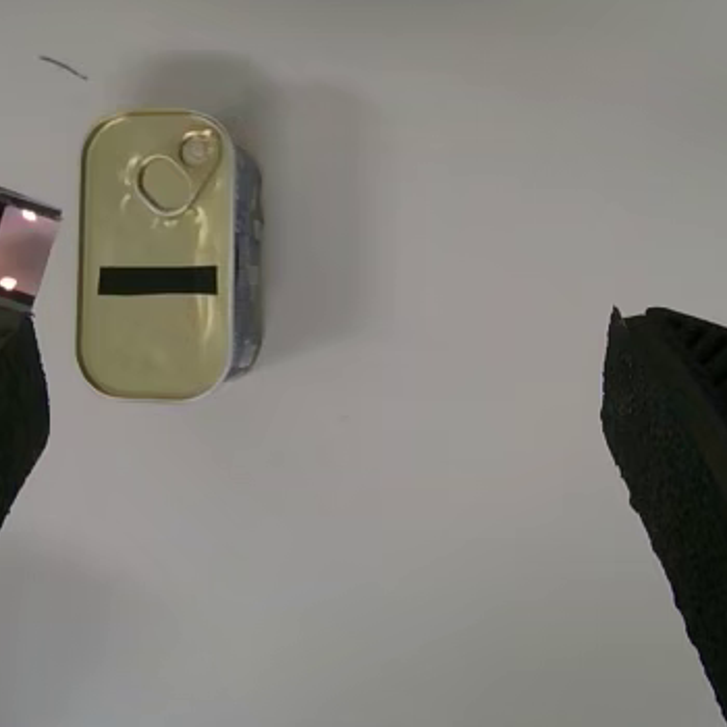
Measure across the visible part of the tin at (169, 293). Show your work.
True size: about 10.0 cm
Edge pixels: (168, 400), (173, 111)
Size in the image = sqrt((173 - 168)^2 + (400 - 111)^2) = 289 px
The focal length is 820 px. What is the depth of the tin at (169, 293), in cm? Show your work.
Depth = focal length * true size / size in the image = 820 * 10.0 / 289 = 28.4 cm
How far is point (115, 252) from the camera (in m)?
0.28
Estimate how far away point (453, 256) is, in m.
0.32
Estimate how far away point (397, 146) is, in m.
0.32
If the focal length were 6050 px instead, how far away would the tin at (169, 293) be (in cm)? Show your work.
Depth = focal length * true size / size in the image = 6050 * 10.0 / 289 = 209.3 cm
